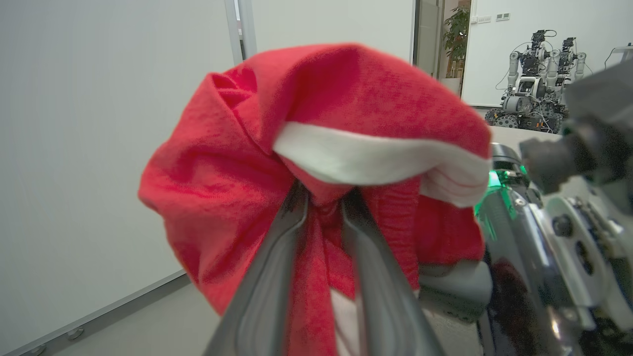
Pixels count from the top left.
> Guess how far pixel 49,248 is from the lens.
about 519mm
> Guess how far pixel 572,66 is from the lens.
about 2268mm
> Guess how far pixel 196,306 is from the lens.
about 706mm
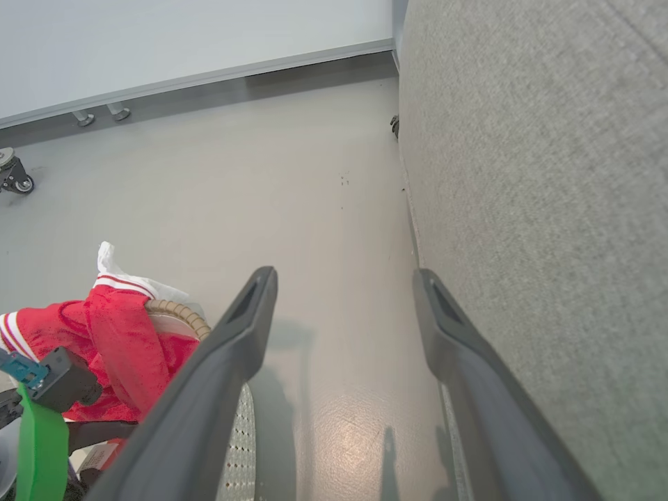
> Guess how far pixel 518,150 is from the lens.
about 123mm
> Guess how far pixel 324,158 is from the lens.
about 552mm
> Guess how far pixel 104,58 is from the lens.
about 571mm
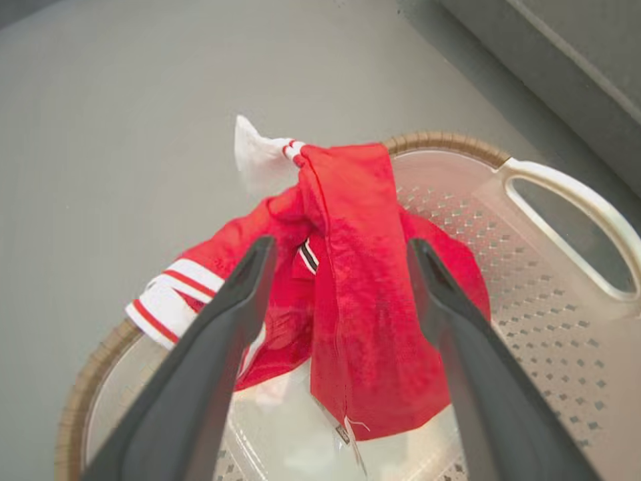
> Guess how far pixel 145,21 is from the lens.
about 479mm
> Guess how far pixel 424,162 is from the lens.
about 209mm
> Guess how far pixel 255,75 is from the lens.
about 440mm
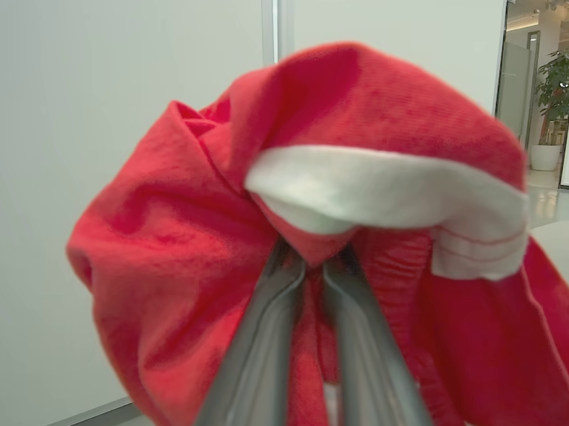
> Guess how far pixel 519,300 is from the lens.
about 77mm
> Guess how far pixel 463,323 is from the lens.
about 87mm
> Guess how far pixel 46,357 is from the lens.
about 647mm
